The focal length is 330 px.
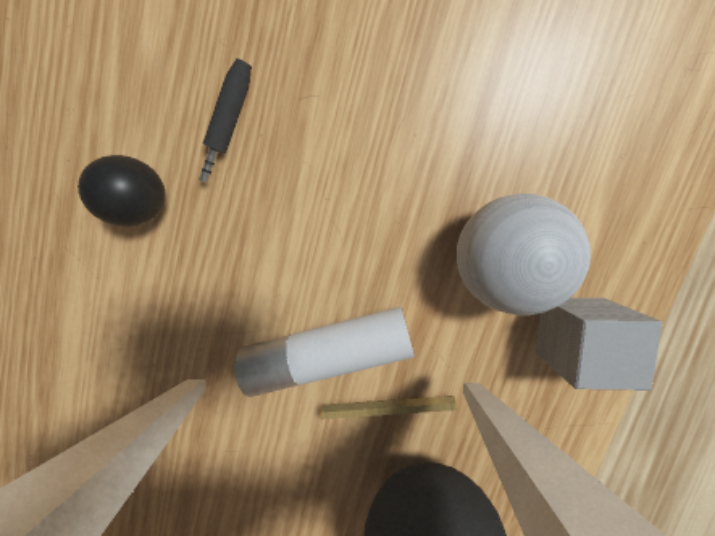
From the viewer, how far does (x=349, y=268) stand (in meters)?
0.142

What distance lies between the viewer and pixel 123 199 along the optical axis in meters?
0.117

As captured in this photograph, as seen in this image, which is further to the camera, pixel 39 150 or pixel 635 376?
pixel 39 150

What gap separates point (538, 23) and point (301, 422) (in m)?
0.193

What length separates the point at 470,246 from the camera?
0.108 meters

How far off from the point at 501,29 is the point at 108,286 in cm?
19.3

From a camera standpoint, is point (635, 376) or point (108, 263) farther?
point (108, 263)

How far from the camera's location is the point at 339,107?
13.0cm

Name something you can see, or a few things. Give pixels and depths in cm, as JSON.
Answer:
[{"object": "plug", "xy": [226, 113], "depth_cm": 12.5}, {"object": "ball", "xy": [433, 523], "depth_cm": 11.5}, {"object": "battery", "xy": [323, 352], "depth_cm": 12.8}, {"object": "block", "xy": [599, 344], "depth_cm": 11.1}]

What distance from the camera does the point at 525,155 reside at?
129 mm

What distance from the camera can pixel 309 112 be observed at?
0.430 ft

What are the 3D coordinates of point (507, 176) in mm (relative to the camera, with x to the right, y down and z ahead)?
(62, -37, 131)

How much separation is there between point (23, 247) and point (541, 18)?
232 millimetres

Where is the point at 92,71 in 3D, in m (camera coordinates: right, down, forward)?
(-0.104, -0.078, 0.133)

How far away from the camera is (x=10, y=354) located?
0.158 metres

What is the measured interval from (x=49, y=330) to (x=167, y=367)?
2.17 inches

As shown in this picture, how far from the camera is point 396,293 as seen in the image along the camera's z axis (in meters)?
0.143
